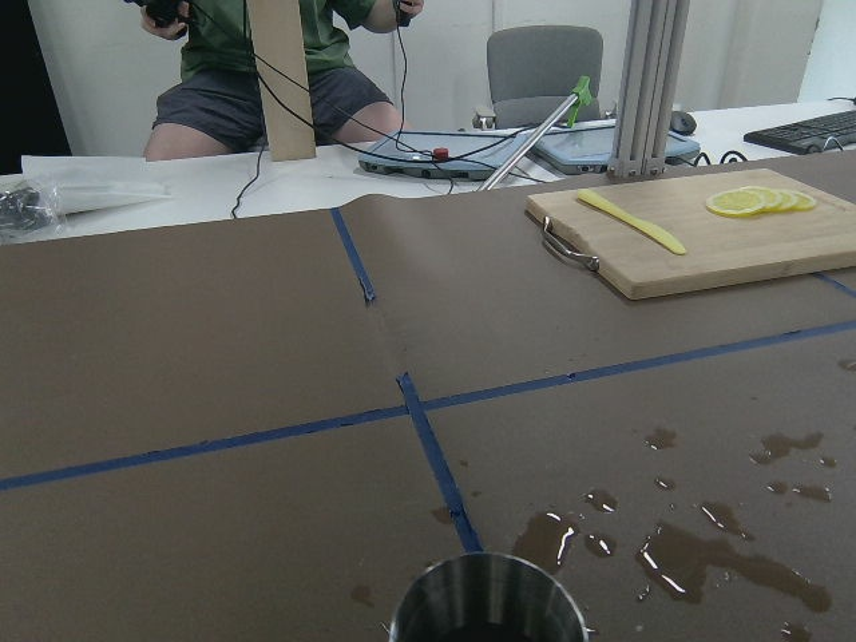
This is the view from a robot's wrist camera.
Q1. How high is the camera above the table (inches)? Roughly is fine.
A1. 10 inches

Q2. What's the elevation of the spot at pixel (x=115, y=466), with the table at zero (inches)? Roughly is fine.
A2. 0 inches

